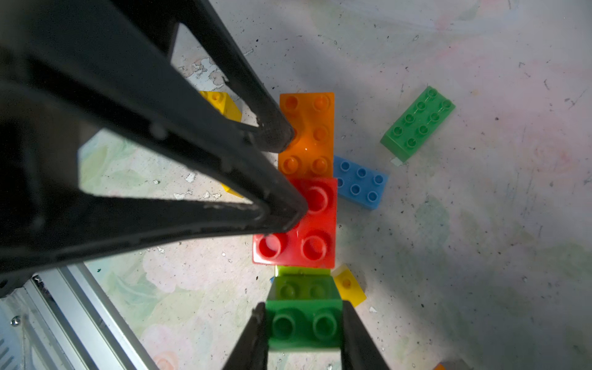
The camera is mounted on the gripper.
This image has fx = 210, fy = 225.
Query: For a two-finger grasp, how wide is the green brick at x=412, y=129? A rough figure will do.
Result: Around 0.03 m.
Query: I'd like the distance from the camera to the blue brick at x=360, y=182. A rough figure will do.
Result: Around 0.20 m.
